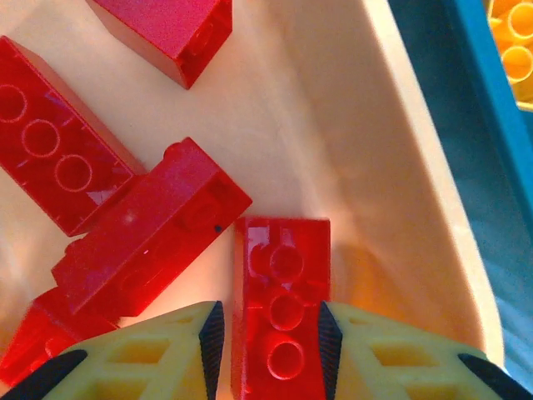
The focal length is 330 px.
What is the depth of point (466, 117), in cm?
8.9
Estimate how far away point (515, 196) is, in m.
0.080
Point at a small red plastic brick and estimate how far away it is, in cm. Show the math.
Position in the image: (113, 271)
Opposite edges: (72, 311), (218, 167)
Apparent size = √((218 − 72)² + (311 − 167)²) = 205 px
True size ≈ 6.3 cm
Depth = focal length × true size / apparent size = 330 × 6.3 / 205 = 10.1 cm
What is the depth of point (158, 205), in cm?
10.3
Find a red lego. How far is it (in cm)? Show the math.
Position in the image: (60, 153)
Opposite edges: (6, 169), (79, 99)
Apparent size = √((79 − 6)² + (169 − 99)²) = 101 px
True size ≈ 3.4 cm
Depth = focal length × true size / apparent size = 330 × 3.4 / 101 = 11.1 cm
